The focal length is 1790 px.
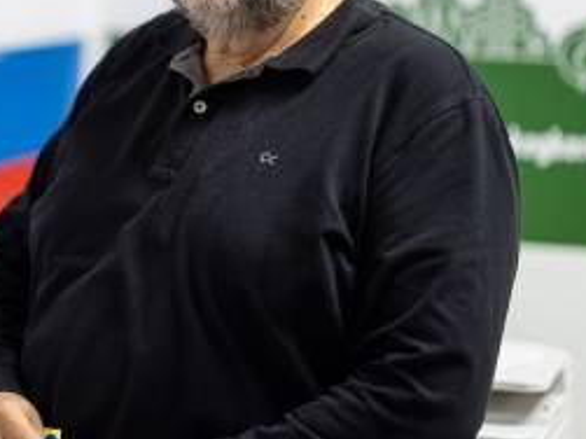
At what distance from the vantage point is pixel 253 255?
1.62 meters

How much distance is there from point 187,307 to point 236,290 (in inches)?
2.0

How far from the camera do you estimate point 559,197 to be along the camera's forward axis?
3.61 meters

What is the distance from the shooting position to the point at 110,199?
1746 mm

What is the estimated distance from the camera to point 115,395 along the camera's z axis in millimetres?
1703

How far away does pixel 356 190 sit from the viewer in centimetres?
162

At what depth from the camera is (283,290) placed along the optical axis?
5.31ft

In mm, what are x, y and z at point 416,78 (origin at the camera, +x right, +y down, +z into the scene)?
(113, -130, 1653)

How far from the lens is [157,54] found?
187cm

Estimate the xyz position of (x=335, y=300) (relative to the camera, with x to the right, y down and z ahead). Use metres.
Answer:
(0.04, 0.07, 1.61)

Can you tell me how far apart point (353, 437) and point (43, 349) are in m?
0.38

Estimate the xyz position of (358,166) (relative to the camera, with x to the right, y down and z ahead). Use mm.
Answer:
(58, -48, 1625)

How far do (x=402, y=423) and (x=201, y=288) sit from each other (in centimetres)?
22

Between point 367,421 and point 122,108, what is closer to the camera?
point 367,421

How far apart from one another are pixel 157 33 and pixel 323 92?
0.30 meters

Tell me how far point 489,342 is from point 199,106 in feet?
1.19

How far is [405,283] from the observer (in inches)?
62.1

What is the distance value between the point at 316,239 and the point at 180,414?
0.69 ft

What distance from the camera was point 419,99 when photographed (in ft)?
5.37
